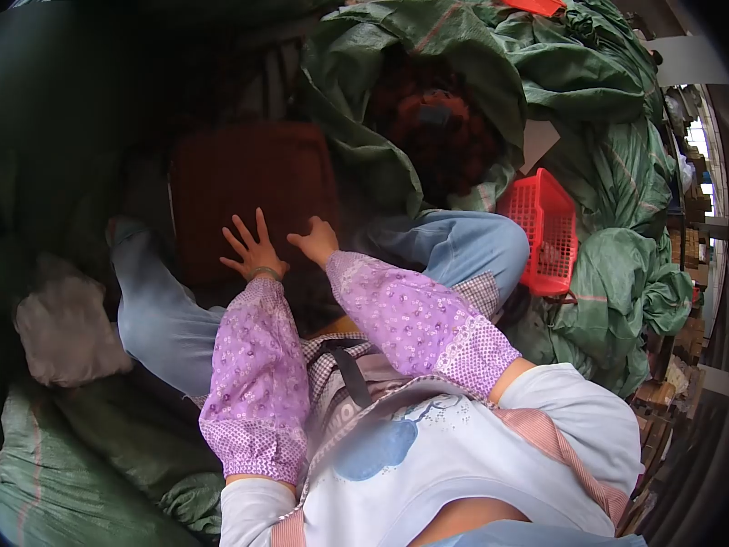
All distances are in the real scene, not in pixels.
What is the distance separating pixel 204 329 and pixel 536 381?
0.38 m

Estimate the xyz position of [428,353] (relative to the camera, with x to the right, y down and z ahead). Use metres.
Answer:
(0.070, 0.086, 0.290)

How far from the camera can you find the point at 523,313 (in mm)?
1003

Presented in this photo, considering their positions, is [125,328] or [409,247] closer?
[125,328]

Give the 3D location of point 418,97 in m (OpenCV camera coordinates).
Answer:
(0.137, -0.429, 0.580)

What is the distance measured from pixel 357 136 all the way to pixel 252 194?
298 millimetres

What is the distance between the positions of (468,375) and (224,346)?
11.05 inches

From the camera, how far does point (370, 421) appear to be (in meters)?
0.24

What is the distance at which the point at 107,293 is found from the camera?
516 millimetres

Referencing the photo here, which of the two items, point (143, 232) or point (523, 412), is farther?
point (143, 232)

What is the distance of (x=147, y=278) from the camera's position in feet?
1.12

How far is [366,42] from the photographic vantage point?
0.49m

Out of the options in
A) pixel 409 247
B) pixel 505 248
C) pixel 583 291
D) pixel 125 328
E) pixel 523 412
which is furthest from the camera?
pixel 583 291

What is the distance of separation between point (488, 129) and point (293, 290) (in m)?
0.76

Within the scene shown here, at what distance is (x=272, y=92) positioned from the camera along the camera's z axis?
25.39 inches

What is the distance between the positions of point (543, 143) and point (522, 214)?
1.940ft

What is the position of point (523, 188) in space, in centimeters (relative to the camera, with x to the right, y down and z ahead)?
(47.7, -25.1, 71.7)

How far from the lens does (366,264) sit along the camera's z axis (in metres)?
0.37

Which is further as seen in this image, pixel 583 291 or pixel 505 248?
pixel 583 291

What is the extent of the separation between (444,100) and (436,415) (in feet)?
2.06

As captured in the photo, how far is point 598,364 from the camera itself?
972 mm

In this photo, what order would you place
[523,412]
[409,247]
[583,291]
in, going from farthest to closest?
[583,291] → [409,247] → [523,412]

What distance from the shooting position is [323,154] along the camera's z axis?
536mm
